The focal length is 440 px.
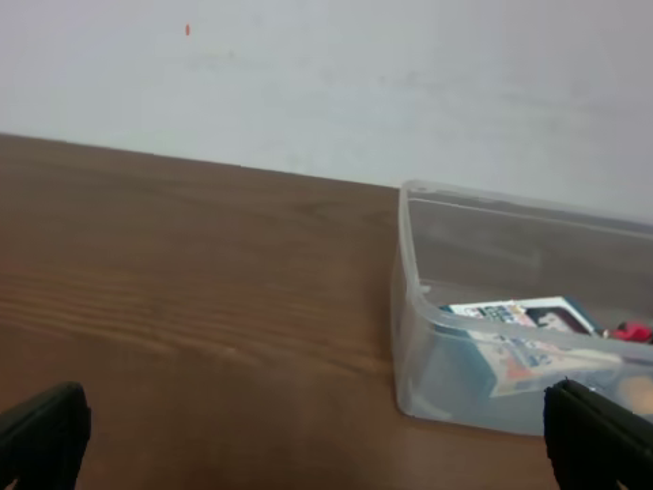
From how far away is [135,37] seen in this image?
0.548m

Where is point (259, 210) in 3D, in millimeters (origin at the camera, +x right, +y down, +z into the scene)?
(-79, -41, 524)

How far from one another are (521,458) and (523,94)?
1.385 feet

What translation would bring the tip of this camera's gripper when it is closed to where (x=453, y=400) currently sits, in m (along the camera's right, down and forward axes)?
(0.081, 0.065, 0.183)

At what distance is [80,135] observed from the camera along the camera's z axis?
61.9cm

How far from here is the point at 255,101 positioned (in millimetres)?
571

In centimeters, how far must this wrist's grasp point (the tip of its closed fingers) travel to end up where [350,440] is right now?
20.4

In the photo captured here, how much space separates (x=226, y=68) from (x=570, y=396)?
0.563 meters

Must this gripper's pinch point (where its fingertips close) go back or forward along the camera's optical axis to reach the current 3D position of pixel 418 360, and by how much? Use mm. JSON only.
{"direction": "forward", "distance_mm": 167}

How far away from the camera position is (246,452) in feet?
0.861

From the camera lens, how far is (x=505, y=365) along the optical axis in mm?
253

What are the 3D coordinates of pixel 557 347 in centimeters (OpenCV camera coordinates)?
(12.7, 5.7, 24.1)

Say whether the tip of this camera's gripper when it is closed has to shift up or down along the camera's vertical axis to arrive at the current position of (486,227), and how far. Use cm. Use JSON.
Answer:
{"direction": "up", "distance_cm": 4.9}

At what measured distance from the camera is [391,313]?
1.281ft

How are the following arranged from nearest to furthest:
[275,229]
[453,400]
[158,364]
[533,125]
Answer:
[453,400], [158,364], [275,229], [533,125]

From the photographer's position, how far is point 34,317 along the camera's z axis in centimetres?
33.3

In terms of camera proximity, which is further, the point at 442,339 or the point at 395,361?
the point at 395,361

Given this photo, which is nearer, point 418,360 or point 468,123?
point 418,360

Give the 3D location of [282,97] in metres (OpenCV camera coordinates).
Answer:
(-0.056, -0.188, 0.564)

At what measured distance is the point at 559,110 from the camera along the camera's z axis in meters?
0.538

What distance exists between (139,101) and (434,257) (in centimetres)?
43.9

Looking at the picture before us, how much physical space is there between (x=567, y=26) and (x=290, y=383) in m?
0.489

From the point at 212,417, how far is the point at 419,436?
13.4 cm

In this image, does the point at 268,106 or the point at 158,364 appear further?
the point at 268,106

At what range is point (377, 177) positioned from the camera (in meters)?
0.605

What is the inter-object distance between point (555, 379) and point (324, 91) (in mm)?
426

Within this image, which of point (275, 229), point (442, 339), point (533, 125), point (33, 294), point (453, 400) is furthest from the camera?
point (533, 125)
